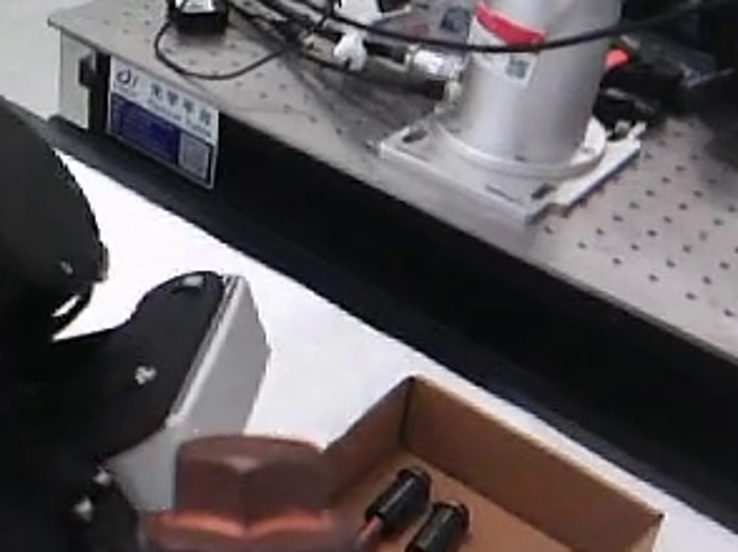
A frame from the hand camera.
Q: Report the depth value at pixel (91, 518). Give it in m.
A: around 0.307 metres
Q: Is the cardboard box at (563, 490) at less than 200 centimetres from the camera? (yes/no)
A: yes
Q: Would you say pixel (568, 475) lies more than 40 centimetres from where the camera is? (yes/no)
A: yes
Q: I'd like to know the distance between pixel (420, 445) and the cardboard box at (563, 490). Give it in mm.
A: around 83 millimetres
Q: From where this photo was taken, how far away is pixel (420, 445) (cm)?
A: around 68.5 centimetres
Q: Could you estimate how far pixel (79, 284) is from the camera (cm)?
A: around 31.0 centimetres
